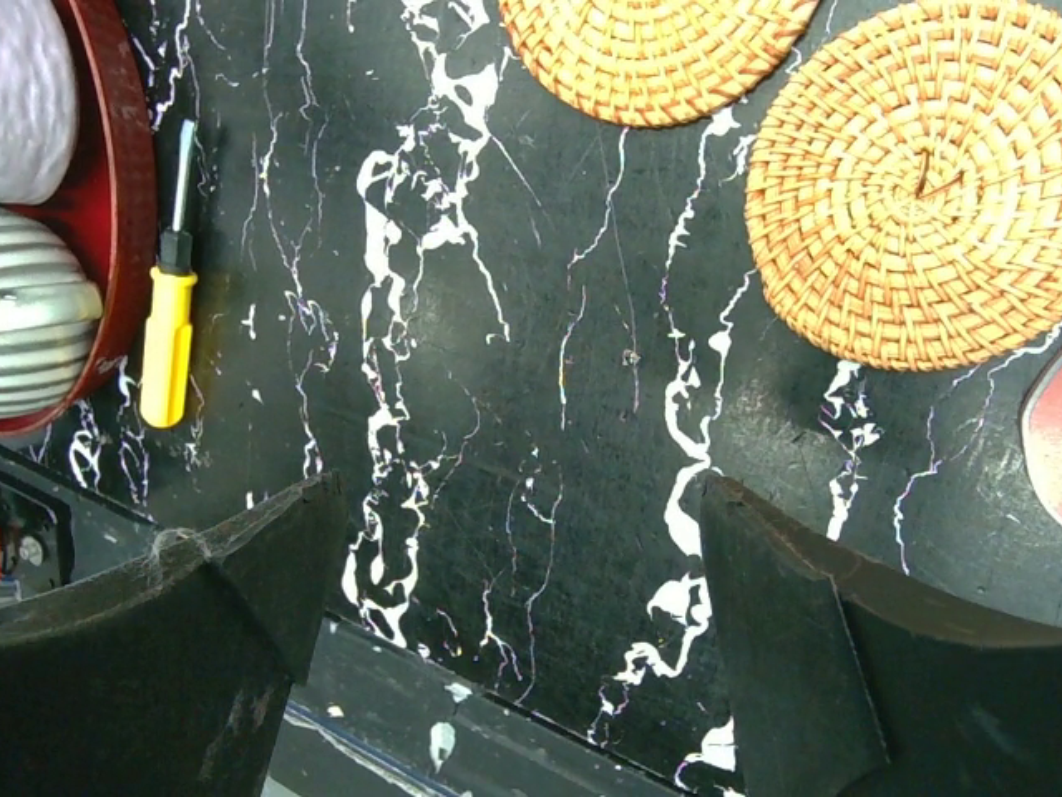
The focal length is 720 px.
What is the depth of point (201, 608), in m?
0.09
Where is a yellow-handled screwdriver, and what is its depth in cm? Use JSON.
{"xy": [173, 278], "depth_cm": 32.3}
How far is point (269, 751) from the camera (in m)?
0.11
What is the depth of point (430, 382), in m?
0.29
